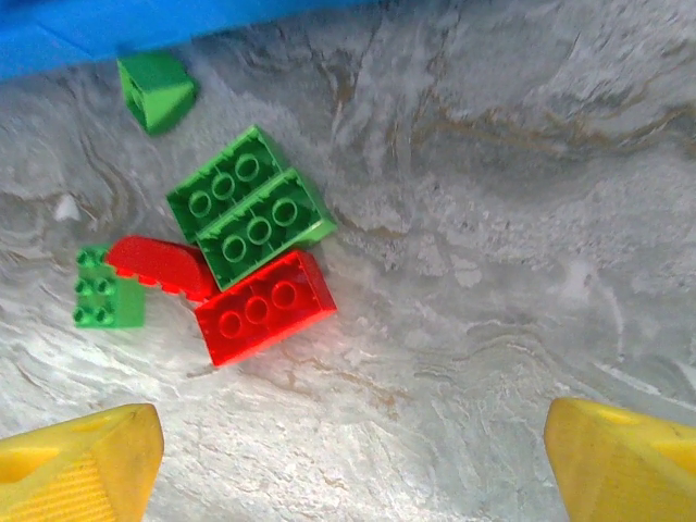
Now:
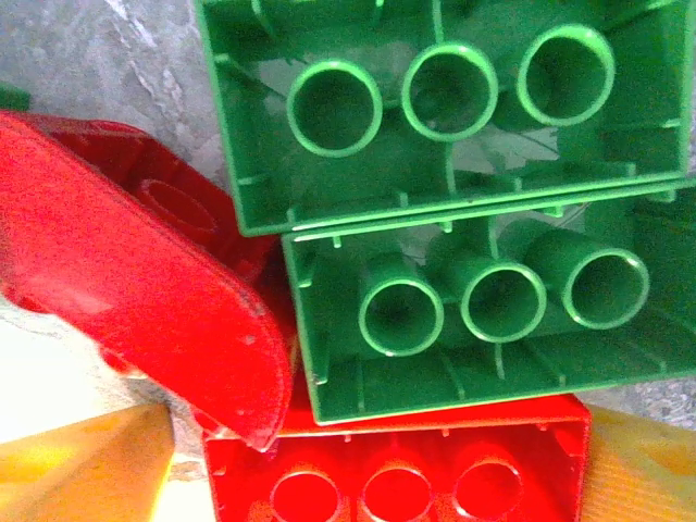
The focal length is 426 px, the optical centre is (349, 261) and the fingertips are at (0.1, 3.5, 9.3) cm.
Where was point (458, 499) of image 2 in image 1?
[275, 302]
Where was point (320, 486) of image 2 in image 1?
[232, 316]
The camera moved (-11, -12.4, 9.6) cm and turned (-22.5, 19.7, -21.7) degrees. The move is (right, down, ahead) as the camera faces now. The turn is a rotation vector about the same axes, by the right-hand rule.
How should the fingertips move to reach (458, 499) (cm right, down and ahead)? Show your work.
Same point in image 1: (275, 302)
Lens distortion: small
Corrected for the turn = (275, 302) rotated by (22.5, -19.7, 21.7) degrees = (123, 57)
Parallax in y = 57 - 499 = -442 px
Pixels from centre = 57 - 261 = -204 px
Depth = (focal length * move down - pixels from centre * move ahead) / parallax = (426 * (-12.4) - (-204) * 9.6) / (-442) = (-5282.4 - (-1958.4)) / (-442) = -3324 / (-442) = 7.5 cm
Right of the camera = (x - centre x) * depth / focal length = (458 - 349) * 7.5 / 426 = 1.9 cm
Down from the camera = (y - centre y) * depth / focal length = (499 - 261) * 7.5 / 426 = 4.2 cm
Offset = (right, down, depth) - fingertips = (1.9, 4.2, 7.5) - (0.1, 3.5, 9.3) = (1.8, 0.7, -1.8) cm
Would the fingertips close on that exact spot? yes
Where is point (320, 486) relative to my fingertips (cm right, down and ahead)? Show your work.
Same point in image 1: (232, 316)
Lens distortion: small
Corrected for the turn = (232, 316) rotated by (22.5, -19.7, 21.7) degrees = (60, 49)
Parallax in y = 49 - 486 = -437 px
Pixels from centre = 49 - 261 = -212 px
Depth = (focal length * move down - pixels from centre * move ahead) / parallax = (426 * (-12.4) - (-212) * 9.6) / (-437) = (-5282.4 - (-2035.2)) / (-437) = -3247.2 / (-437) = 7.4 cm
Right of the camera = (x - centre x) * depth / focal length = (320 - 349) * 7.4 / 426 = -0.5 cm
Down from the camera = (y - centre y) * depth / focal length = (486 - 261) * 7.4 / 426 = 3.9 cm
Offset = (right, down, depth) - fingertips = (-0.5, 3.9, 7.4) - (0.1, 3.5, 9.3) = (-0.6, 0.4, -1.9) cm
Would the fingertips close on that exact spot? yes
